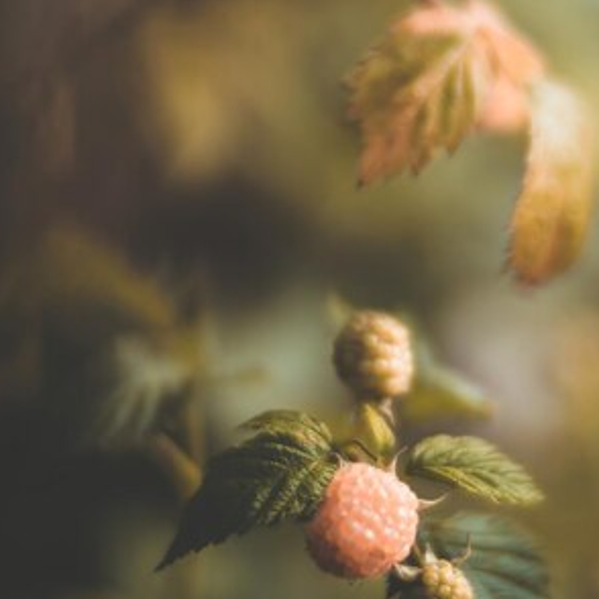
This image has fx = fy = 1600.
- Need depth of the green serrated leaf seen at <259, 481> from the camera. [mm] Write numbers in words.
- two hundred forty-one millimetres
- What is the depth value of the unripe berry bud seen at <375, 355>? [mm] Write numbers in words.
- two hundred seventy-one millimetres
- Can you measure the unripe berry bud seen at <375, 355> to the green serrated leaf seen at <259, 481>? [mm] Write numbers in words.
- thirty-eight millimetres
- Depth reading at the ripe raspberry seen at <363, 522>? [mm] Write numbers in words.
- two hundred thirty-nine millimetres
- What's the z-distance of the brown dry leaf seen at <553, 186> from the camera? [mm] Write numbers in words.
- two hundred ninety-six millimetres
- Looking at this photo, what's the depth of the leaf cluster seen at <471, 96>? [mm] Write numbers in words.
- two hundred ninety-five millimetres
- I'd like the distance from the camera to pixel <422, 33>. [mm] Write numbers in words.
- two hundred ninety-nine millimetres
- What depth would a depth sensor at the camera report for pixel <384, 337>? [mm] Write numbers in words.
- two hundred seventy-two millimetres
